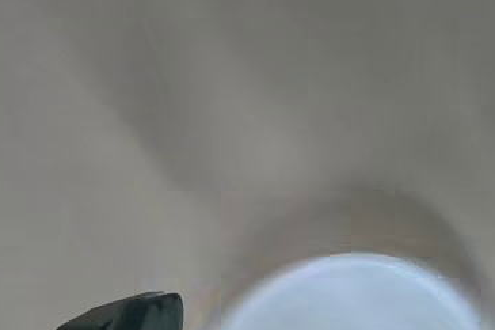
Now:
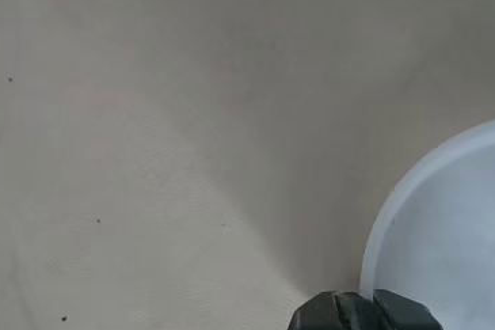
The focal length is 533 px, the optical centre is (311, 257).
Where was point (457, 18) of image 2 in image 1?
[329, 70]
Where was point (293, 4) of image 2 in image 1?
[195, 42]
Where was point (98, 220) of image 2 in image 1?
[8, 204]
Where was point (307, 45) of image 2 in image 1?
[203, 76]
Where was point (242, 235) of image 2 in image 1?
[133, 230]
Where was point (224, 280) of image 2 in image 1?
[114, 268]
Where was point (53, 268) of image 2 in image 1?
out of view
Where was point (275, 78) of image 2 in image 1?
[175, 100]
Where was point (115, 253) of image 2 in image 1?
[21, 234]
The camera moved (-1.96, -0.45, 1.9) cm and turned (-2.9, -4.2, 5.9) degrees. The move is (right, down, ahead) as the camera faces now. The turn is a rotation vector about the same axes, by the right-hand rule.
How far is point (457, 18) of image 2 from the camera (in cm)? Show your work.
Same point in image 1: (329, 70)
Lens distortion: small
Without the rotation = (329, 70) rotated by (2.9, 4.2, -5.9) degrees = (348, 35)
Parallax in x = 348 - 457 = -109 px
Pixels from centre = 348 - 311 = 37 px
Depth = (focal length · move right - pixels from centre · move ahead) / parallax = (533 · (-1.96) - 37 · 1.9) / (-109) = (-1044.68 - 70.3) / (-109) = -1114.98 / (-109) = 10.2 cm
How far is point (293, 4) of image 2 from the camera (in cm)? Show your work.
Same point in image 1: (195, 42)
Lens distortion: small
Without the rotation = (195, 42) rotated by (2.9, 4.2, -5.9) degrees = (210, 25)
Parallax in x = 210 - 293 = -83 px
Pixels from centre = 210 - 311 = -101 px
Depth = (focal length · move right - pixels from centre · move ahead) / parallax = (533 · (-1.96) - (-101) · 1.9) / (-83) = (-1044.68 - (-191.9)) / (-83) = -852.78 / (-83) = 10.3 cm
